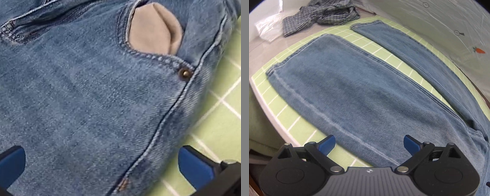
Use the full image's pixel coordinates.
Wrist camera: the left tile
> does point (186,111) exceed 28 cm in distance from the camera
nope
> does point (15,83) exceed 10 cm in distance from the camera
yep
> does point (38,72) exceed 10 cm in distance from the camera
yep
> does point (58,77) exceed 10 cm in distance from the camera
yep
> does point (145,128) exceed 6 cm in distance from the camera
yep
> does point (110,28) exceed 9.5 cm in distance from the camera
yep
